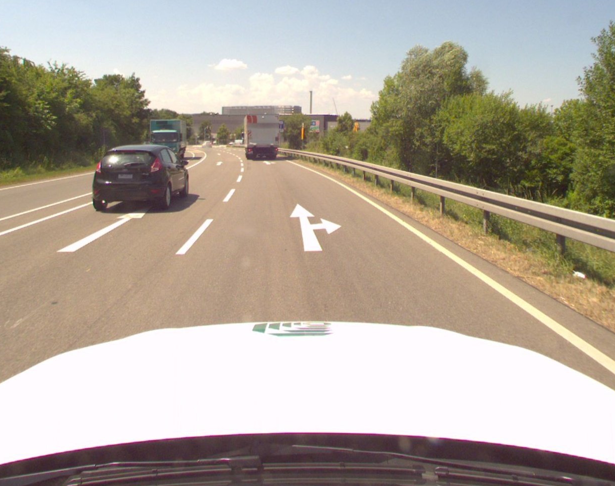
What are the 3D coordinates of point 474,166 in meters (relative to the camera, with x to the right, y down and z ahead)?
(11.01, -5.10, 32.25)

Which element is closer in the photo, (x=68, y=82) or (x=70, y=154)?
(x=70, y=154)

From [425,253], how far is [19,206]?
10.1 meters

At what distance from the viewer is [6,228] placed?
8802 mm

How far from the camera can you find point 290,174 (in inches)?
855

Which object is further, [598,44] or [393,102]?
[393,102]

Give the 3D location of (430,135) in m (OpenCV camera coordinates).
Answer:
(9.03, -7.81, 35.24)

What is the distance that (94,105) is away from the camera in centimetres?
4120

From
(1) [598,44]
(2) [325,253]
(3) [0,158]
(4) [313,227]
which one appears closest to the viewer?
(2) [325,253]

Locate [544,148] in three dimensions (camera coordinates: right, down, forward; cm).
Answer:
(1246, -499, 2566)

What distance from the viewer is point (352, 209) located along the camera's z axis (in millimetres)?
10903

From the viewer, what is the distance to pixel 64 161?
29212mm

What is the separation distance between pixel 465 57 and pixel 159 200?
3375cm

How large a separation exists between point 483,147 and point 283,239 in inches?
883

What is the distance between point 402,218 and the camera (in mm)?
9792

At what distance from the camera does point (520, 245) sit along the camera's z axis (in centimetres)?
688

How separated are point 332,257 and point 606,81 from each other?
47.8 feet

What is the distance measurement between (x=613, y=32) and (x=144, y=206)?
16.2m

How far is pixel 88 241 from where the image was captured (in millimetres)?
7627

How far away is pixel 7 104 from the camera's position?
85.1ft

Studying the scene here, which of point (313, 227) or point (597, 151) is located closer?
point (313, 227)

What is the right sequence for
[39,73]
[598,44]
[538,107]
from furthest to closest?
1. [39,73]
2. [538,107]
3. [598,44]

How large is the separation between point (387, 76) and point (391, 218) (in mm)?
33516
